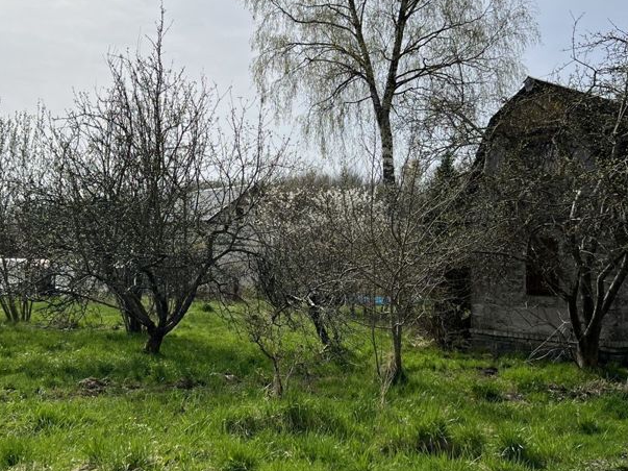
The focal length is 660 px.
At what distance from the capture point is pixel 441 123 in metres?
11.9

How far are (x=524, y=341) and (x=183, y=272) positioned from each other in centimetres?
699

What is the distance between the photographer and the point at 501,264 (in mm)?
12898

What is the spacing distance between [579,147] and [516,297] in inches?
154

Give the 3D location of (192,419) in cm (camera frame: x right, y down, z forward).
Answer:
(-125, 188, 673)

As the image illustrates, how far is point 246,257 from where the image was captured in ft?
39.6

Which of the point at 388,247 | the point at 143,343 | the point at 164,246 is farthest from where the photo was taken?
the point at 143,343

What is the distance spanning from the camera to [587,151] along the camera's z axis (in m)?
11.1

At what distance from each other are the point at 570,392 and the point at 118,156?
7802mm

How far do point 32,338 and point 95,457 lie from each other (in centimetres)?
891

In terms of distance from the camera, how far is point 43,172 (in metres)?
12.1

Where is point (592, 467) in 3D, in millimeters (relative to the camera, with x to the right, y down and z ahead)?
(2455, 2057, 6225)

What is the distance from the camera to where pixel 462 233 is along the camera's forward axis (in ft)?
35.7

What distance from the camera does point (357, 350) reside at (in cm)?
1278

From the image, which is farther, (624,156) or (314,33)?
(314,33)

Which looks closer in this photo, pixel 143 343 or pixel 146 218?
pixel 146 218

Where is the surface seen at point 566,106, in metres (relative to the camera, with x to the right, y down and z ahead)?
(4.06, -2.10, 11.06)

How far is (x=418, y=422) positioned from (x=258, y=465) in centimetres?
183

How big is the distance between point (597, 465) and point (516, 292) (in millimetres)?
7773

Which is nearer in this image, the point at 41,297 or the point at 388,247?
the point at 388,247

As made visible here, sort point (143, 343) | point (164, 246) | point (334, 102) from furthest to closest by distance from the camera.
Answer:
point (334, 102) → point (143, 343) → point (164, 246)

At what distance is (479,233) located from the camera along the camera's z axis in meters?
10.9

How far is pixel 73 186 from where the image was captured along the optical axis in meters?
10.4
